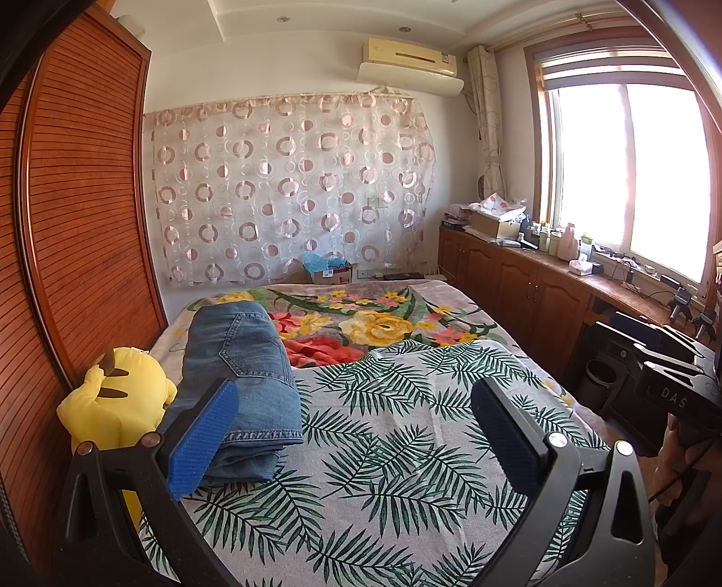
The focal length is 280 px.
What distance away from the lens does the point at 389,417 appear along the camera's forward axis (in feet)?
1.27

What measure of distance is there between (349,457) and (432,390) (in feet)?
0.62

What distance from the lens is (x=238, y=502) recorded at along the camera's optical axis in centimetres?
24.5

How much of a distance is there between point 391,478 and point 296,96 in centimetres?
220.5

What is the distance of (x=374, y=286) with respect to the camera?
5.105 feet

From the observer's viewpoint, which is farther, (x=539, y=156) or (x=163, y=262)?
(x=163, y=262)

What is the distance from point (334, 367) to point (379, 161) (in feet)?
6.12

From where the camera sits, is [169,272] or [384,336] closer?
[384,336]

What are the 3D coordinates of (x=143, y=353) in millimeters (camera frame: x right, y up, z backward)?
(-538, -131, -559)

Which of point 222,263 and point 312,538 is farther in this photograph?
point 222,263

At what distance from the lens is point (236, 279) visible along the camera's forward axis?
199.3 cm

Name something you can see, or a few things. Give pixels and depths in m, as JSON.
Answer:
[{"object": "bed", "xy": [406, 429], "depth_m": 0.362}]

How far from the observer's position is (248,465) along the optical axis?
264 millimetres

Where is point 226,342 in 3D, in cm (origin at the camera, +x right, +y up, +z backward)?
(-18.2, -5.7, -36.7)

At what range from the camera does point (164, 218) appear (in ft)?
5.54

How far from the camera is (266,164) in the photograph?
1.75m

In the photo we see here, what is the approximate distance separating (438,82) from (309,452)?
7.911 ft

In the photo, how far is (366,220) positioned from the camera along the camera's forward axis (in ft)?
6.79
